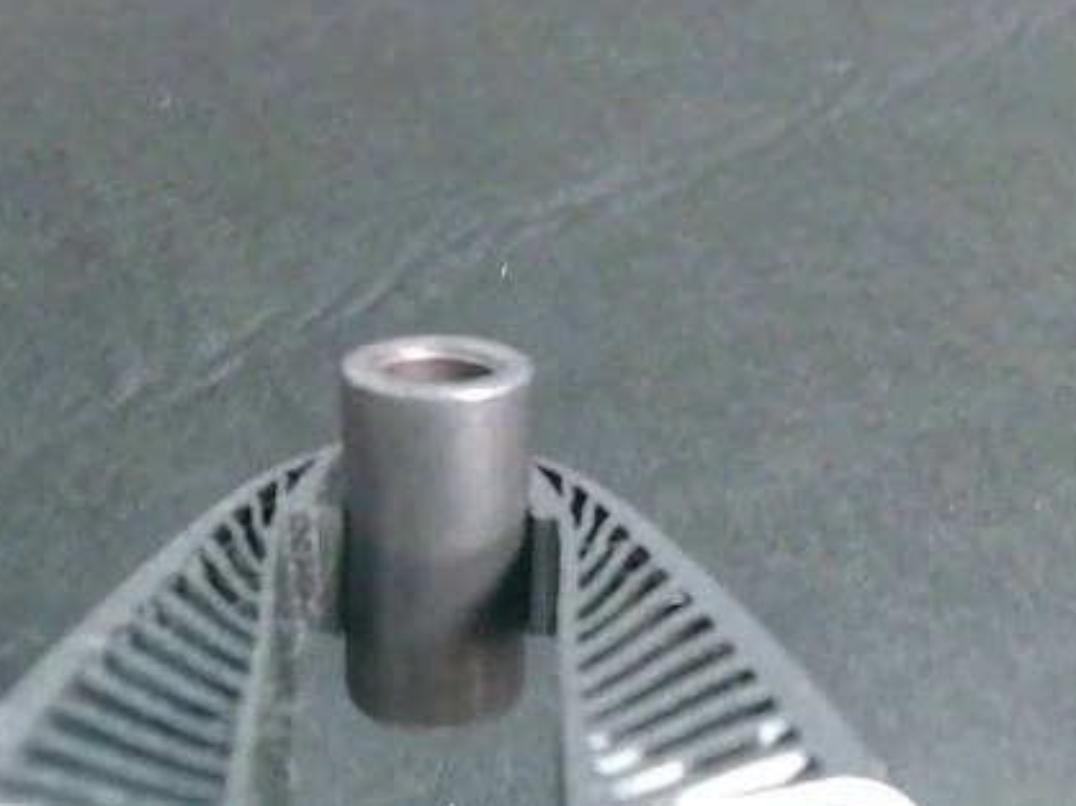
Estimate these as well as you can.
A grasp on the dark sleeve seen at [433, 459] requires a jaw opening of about 1.9 cm.
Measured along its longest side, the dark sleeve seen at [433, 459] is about 4.1 cm.
